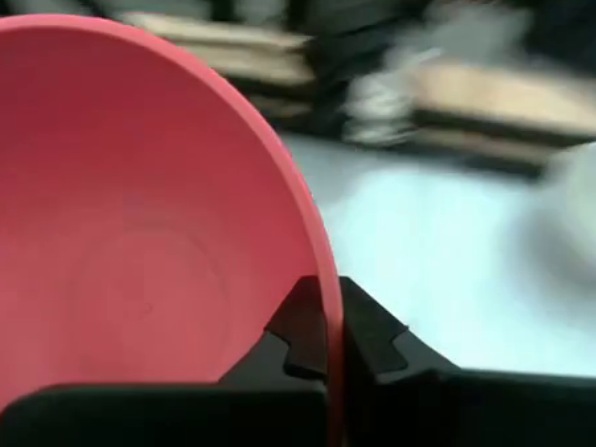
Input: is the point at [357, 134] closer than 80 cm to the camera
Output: yes
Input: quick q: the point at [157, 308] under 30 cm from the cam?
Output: yes
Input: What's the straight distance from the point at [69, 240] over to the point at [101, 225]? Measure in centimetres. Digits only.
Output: 1.3
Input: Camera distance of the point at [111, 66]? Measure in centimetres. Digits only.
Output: 11.3
